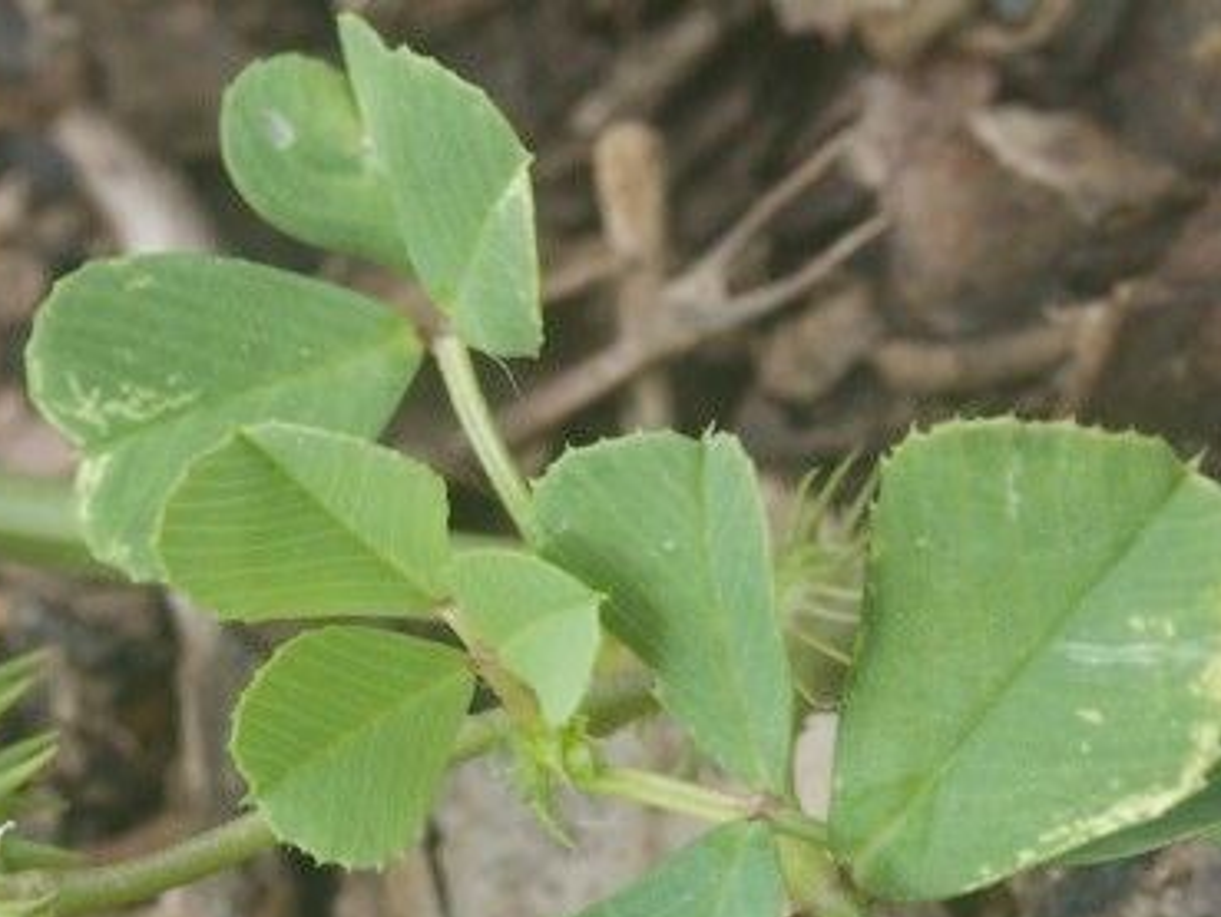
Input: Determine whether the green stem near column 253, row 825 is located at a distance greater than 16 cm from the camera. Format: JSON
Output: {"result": false}
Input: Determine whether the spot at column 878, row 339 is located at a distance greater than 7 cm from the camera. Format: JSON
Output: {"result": true}
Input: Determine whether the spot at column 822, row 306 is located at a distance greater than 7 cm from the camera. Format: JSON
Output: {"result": true}
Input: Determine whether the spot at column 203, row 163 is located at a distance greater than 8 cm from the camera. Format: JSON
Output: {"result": true}
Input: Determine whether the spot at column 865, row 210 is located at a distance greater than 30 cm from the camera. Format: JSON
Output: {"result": false}
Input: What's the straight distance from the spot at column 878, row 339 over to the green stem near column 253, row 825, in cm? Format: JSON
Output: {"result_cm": 3.5}
